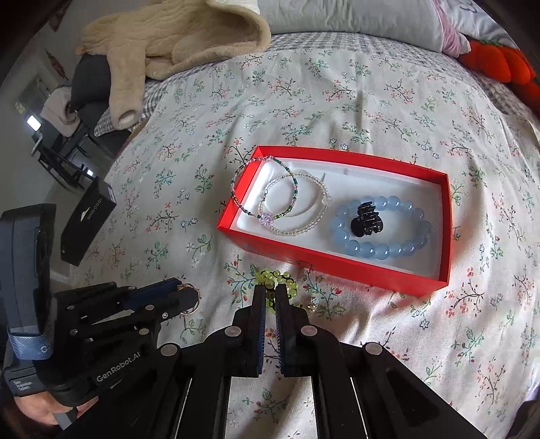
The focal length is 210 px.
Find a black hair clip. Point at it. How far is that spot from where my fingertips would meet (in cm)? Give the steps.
Where the fingertips would meet: pixel (272, 295), depth ≈ 12.9 cm
Black hair clip: pixel (366, 222), depth ≈ 13.5 cm
Ahead = object depth - fingertip depth = 13.5 - 12.9 = 0.6 cm
Right of the fingertips ≈ 6.6 cm
Down from the fingertips ≈ -4.7 cm
Distance = √(ahead² + right² + down²) = √(0.6² + 6.6² + (-4.7)²) = 8.1 cm
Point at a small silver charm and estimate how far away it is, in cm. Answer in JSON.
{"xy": [312, 303], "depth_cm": 17.3}
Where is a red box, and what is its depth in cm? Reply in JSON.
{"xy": [387, 276], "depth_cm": 11.9}
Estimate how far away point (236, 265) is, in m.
0.20
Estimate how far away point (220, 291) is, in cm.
20.1
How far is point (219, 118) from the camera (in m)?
0.32
